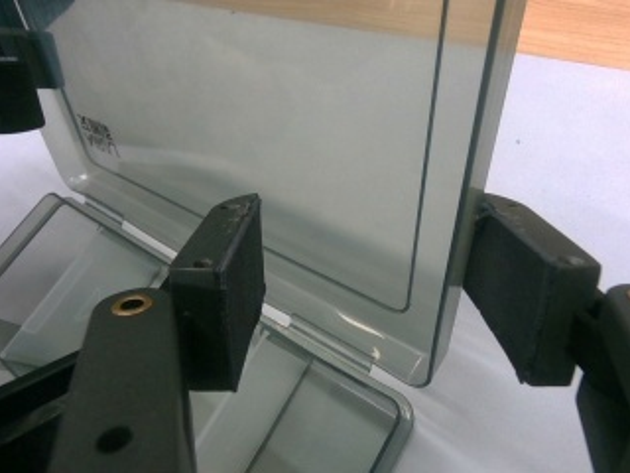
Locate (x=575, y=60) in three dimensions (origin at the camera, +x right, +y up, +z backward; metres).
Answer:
(0.142, 0.096, -0.225)

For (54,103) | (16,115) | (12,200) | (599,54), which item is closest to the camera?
(16,115)

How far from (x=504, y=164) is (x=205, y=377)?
15.9 centimetres

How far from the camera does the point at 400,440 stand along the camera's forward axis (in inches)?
5.77

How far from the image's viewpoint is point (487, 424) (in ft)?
0.467

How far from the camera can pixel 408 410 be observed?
0.496 feet

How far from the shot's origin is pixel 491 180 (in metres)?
0.184

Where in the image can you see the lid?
(262, 127)

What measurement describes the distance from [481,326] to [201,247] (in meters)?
0.118

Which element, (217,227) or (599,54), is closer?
(217,227)

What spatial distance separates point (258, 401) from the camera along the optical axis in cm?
15.7

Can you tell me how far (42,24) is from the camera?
17.9 cm

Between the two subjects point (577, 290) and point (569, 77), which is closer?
point (577, 290)

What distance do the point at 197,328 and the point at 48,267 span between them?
0.599ft

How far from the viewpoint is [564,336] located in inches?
2.93

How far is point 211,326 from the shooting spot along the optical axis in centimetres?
7.5

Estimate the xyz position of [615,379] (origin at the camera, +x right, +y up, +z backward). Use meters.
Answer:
(0.046, -0.022, -0.064)

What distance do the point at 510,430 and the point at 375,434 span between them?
0.151ft
